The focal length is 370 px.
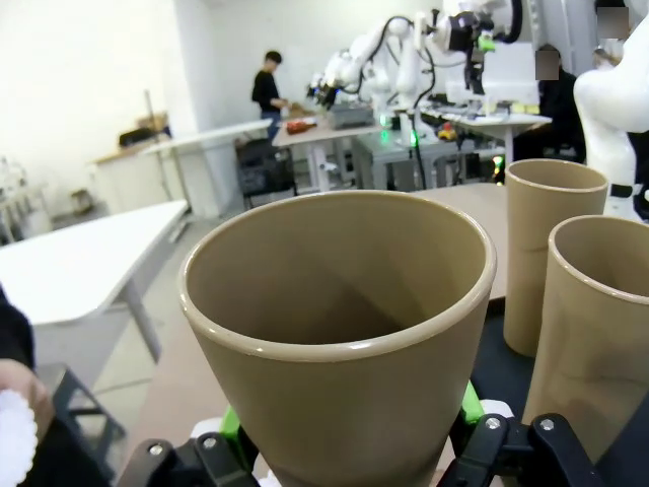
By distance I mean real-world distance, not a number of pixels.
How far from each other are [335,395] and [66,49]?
5.18 m

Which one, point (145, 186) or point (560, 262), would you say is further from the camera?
point (145, 186)

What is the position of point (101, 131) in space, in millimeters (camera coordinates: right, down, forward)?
(-2725, -1441, 3784)

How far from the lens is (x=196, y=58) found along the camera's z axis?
10.314 ft

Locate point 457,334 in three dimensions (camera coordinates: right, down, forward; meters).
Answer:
(0.026, 0.016, 0.068)

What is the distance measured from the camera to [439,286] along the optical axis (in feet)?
0.38

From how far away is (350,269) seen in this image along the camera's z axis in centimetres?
13.2

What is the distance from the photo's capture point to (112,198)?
356.1 centimetres

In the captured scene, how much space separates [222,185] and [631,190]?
3462 millimetres

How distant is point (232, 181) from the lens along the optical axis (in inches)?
147.96

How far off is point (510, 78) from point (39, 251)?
2257 mm

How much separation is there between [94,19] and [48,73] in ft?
3.05

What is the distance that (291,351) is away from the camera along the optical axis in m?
0.06

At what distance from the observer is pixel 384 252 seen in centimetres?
12.6

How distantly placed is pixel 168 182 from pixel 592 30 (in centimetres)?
442.6

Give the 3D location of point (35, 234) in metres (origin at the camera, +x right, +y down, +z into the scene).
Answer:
(-3.807, -0.192, 3.807)

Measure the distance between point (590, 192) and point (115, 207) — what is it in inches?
166.67

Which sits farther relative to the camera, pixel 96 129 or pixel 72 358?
pixel 96 129

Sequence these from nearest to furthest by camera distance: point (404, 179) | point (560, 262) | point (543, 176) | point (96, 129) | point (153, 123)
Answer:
point (560, 262) < point (543, 176) < point (404, 179) < point (153, 123) < point (96, 129)

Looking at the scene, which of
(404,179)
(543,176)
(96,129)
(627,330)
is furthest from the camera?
(96,129)

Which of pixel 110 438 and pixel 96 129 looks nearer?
pixel 110 438

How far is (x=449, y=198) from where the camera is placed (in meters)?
0.67

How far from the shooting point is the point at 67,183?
3996 millimetres
